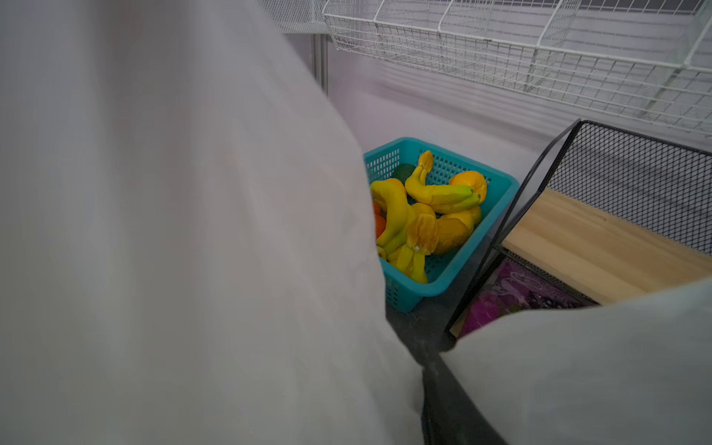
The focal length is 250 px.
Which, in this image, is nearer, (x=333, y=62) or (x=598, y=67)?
(x=598, y=67)

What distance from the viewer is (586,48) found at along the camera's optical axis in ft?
1.139

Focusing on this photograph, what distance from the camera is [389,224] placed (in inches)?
14.25

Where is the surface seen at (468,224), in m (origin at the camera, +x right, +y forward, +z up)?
(0.195, 0.451, -0.017)

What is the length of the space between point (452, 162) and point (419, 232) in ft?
0.968

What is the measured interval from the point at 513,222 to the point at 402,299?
0.157 metres

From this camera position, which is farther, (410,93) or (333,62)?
(333,62)

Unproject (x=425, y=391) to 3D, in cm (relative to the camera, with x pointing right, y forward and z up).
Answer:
(2.1, 8.0, -5.3)

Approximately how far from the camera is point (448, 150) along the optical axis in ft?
1.798

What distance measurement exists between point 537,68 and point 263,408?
35.8 cm

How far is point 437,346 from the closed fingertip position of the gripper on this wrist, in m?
0.278

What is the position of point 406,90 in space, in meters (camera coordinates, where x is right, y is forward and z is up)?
(0.104, 0.564, 0.262)

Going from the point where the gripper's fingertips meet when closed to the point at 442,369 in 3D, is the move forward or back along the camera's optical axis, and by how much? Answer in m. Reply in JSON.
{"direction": "back", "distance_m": 0.018}

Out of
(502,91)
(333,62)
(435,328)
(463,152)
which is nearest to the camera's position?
(435,328)

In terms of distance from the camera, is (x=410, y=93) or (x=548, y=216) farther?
(x=410, y=93)

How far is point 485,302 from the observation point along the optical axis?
0.286 m

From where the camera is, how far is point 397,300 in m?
0.337

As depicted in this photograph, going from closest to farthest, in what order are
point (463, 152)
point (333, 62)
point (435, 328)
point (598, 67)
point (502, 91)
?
1. point (598, 67)
2. point (435, 328)
3. point (502, 91)
4. point (463, 152)
5. point (333, 62)

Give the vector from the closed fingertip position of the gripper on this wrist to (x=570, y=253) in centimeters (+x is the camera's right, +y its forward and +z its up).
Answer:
(20.0, 14.1, 1.6)

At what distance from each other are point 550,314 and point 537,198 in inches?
10.84

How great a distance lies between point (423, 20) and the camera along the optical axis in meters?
0.467

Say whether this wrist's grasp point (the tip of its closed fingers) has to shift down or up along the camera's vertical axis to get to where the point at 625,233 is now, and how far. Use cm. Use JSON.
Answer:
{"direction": "up", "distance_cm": 3.1}

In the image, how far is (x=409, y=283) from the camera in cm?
27.1

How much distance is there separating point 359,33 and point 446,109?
8.88 inches

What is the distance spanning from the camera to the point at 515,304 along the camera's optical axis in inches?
11.64

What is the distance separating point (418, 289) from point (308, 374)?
156mm

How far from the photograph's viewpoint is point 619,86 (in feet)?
0.767
